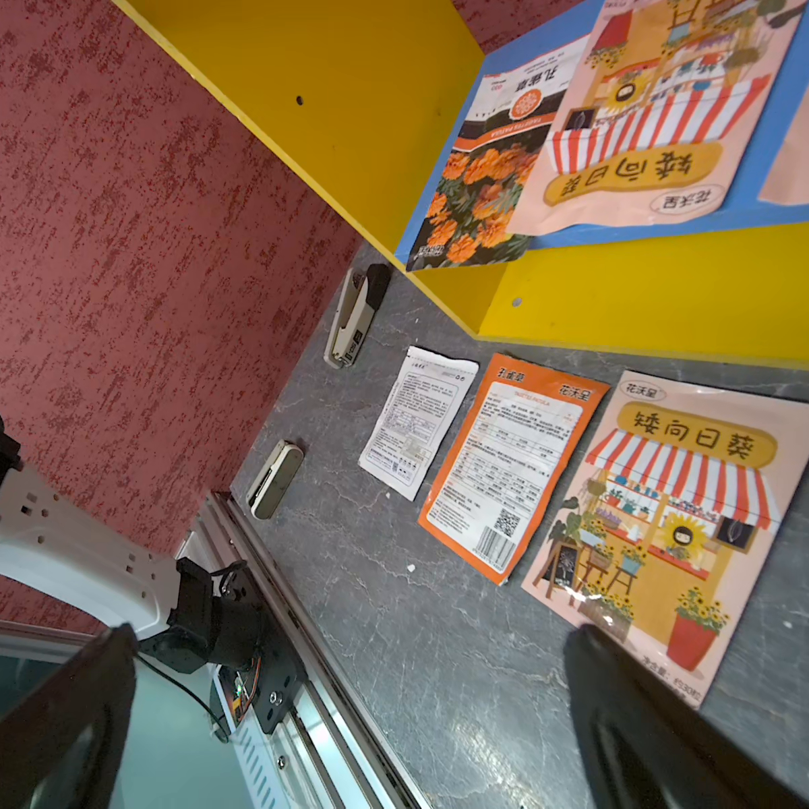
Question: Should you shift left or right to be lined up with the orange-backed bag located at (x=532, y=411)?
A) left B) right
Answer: B

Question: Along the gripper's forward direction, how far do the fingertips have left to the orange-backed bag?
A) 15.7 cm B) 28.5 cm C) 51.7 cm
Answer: B

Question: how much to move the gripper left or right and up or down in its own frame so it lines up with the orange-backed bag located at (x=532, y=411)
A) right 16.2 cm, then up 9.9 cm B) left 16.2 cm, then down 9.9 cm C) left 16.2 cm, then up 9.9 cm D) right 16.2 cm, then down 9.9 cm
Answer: D

